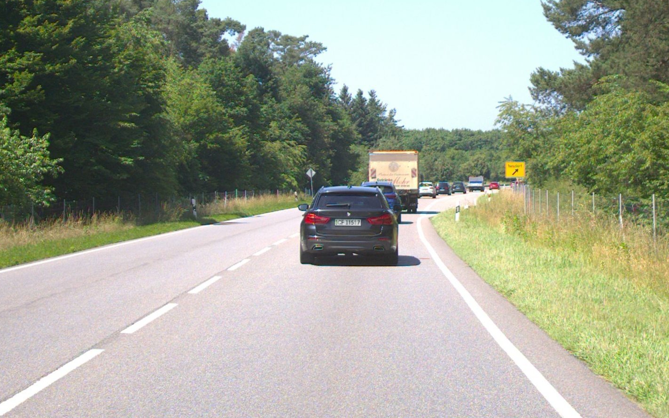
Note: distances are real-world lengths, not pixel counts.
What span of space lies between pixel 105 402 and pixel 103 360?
8.69 ft

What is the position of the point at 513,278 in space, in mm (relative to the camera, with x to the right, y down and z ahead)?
(2659, 1026, 23899)

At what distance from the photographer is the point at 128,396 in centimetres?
1150

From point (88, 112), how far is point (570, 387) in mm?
48165

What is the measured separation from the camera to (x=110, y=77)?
57.6 m

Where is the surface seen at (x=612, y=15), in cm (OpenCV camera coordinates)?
(1082, -748, 6238)

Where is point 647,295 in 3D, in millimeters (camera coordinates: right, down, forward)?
(4001, 1098, 20525)

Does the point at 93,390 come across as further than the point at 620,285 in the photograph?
No

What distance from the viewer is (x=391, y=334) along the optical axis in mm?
16297

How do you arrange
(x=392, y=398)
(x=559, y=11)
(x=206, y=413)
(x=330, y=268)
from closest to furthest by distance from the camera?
(x=206, y=413) → (x=392, y=398) → (x=330, y=268) → (x=559, y=11)

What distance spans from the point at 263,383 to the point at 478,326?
528cm

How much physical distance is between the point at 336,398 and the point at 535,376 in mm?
2091

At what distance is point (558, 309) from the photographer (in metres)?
18.3

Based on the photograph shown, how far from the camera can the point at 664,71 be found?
5652 centimetres

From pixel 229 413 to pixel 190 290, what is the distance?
11831 mm

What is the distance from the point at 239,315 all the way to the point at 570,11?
47.3 metres

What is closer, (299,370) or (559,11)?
(299,370)

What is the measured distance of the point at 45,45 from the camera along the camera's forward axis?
59.0 metres

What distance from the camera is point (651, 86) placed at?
55.7 meters

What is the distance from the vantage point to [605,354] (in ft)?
45.1

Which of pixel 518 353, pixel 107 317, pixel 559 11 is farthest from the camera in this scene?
pixel 559 11

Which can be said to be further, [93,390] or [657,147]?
[657,147]

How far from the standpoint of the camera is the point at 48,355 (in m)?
14.1
